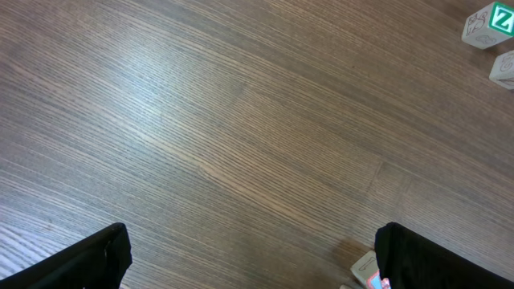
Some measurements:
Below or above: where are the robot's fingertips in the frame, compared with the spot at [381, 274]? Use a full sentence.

In the frame, the robot's fingertips are above the spot at [381, 274].

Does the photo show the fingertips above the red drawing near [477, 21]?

No.

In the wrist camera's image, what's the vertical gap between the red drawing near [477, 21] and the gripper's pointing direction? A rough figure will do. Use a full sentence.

In the end effector frame, the vertical misalignment between the approach axis and the red drawing near [477, 21] is 0.07 m up.

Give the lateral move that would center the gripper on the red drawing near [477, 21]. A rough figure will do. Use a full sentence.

Measured sideways from the fingers, the position of the red drawing near [477, 21] is 0.24 m to the right.

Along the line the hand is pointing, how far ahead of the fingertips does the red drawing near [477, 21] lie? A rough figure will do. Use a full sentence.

For the fingertips to be even with the red drawing near [477, 21], the arm must advance 0.24 m.

